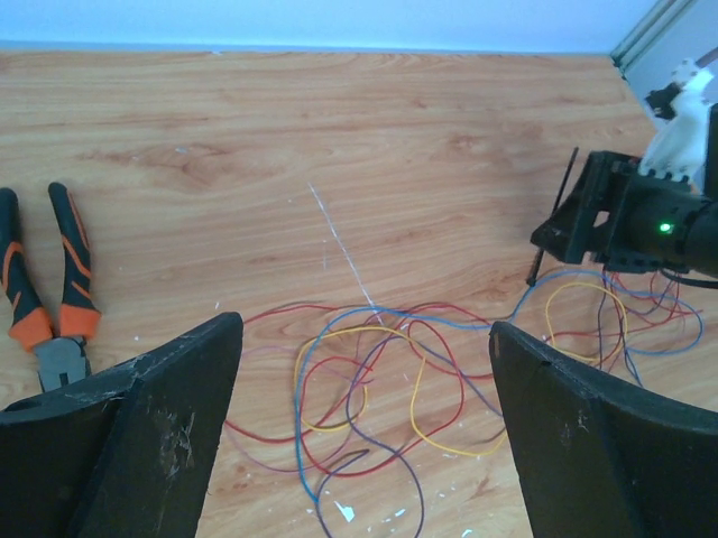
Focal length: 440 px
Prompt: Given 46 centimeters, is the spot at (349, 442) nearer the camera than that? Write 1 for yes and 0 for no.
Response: 1

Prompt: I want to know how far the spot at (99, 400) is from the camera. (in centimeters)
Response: Around 8 centimeters.

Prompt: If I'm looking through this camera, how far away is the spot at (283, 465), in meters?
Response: Around 0.33 meters.

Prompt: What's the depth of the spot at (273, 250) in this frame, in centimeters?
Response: Around 40 centimeters.

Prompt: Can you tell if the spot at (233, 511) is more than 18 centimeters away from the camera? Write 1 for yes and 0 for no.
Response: 1

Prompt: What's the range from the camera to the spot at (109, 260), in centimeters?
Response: Around 35 centimeters.

